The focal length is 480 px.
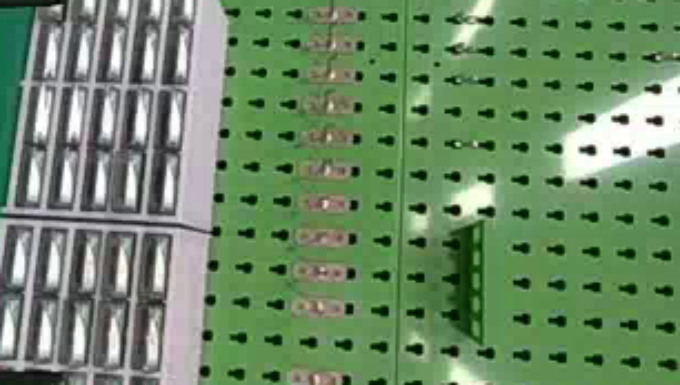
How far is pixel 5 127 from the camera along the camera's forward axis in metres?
0.546

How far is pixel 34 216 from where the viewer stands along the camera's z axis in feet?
1.778

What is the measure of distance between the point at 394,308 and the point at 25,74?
1.907 feet

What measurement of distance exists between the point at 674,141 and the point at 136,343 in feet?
2.598

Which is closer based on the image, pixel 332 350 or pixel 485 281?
pixel 485 281

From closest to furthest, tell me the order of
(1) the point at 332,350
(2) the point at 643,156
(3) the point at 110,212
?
(3) the point at 110,212, (1) the point at 332,350, (2) the point at 643,156

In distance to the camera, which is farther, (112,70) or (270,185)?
(270,185)

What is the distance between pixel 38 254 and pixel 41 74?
0.225m

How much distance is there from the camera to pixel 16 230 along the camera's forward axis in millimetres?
536

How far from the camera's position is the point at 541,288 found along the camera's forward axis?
27.72 inches

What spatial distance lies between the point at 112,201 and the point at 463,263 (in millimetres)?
476

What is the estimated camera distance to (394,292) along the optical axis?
69.6 centimetres

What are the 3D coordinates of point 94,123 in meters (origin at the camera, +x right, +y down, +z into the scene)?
(-0.299, -0.084, 0.561)

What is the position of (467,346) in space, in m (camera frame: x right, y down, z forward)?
(0.178, 0.216, 0.690)

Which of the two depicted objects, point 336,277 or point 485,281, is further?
point 336,277

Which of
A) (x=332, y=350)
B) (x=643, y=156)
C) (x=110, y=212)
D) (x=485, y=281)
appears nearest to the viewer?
(x=110, y=212)

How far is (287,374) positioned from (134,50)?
480 mm

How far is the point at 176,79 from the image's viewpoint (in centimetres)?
56.8

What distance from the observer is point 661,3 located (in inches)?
30.44

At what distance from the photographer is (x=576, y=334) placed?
0.696 metres

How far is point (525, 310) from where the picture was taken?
2.293ft

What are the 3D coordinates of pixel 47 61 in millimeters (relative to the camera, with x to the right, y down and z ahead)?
(-368, -165, 572)

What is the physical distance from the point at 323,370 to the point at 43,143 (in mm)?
473
